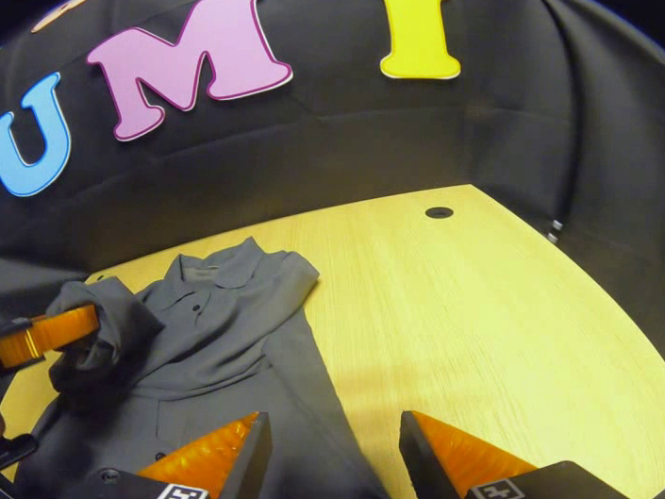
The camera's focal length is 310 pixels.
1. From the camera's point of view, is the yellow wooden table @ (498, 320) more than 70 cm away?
no
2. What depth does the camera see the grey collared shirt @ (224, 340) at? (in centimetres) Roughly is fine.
33 cm
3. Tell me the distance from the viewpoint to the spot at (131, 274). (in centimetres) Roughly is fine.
63 cm
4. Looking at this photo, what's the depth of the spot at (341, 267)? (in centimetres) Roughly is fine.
47 cm
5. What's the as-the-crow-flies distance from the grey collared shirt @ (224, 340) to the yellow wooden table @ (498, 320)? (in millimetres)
324 mm
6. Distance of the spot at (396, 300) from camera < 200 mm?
no
